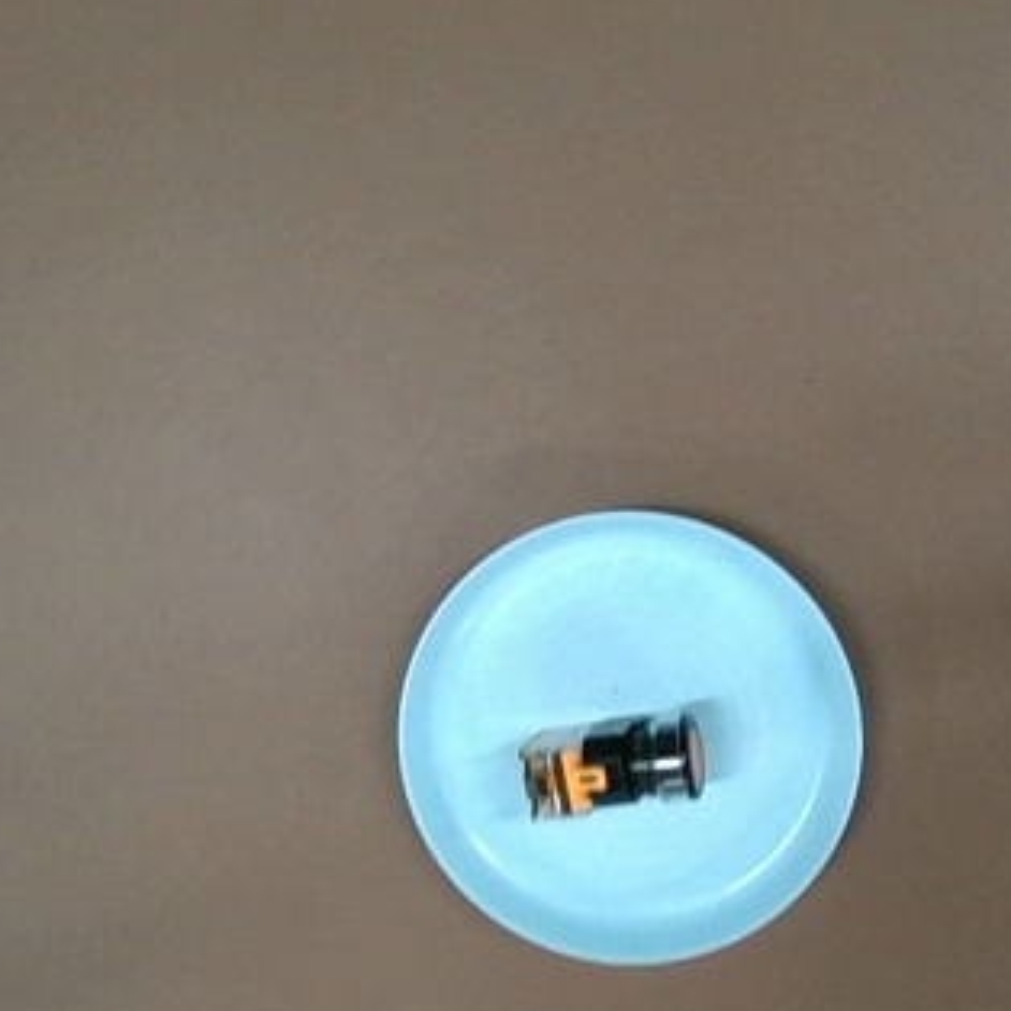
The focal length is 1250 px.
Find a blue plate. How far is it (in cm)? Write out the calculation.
Location: (594, 619)
Edges: (400, 738), (861, 738)
Apparent size = 861 - 400 = 461 px
Real size ≈ 18.5 cm
Depth = focal length × real size / apparent size = 1250 × 18.5 / 461 = 50.2 cm
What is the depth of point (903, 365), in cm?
48.6
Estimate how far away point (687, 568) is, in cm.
49.4
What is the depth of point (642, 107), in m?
0.469
